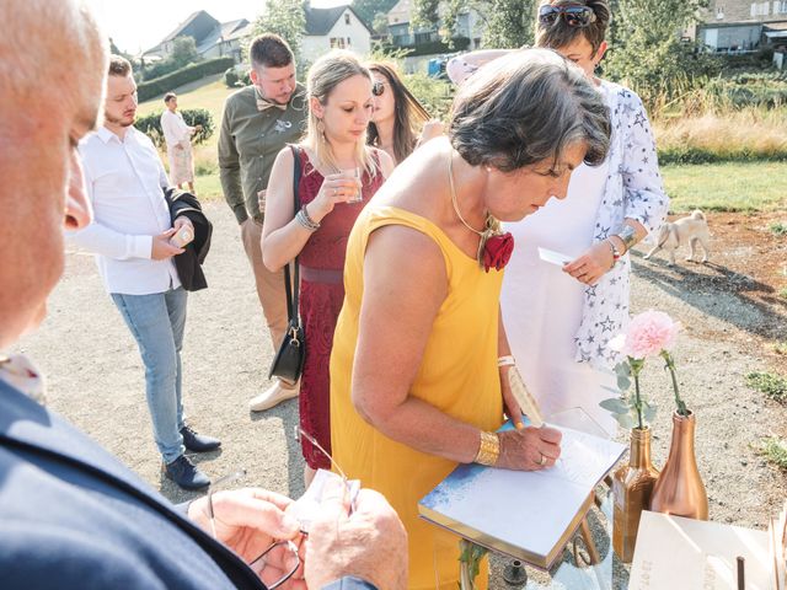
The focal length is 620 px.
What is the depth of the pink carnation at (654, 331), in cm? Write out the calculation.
Edge pixels: (624, 332), (679, 332)
Physical size ≈ 13.6 cm
Size in the image = 679 - 624 = 55 px
Depth = focal length * physical size / size in the image = 620 * 13.6 / 55 = 153.3 cm
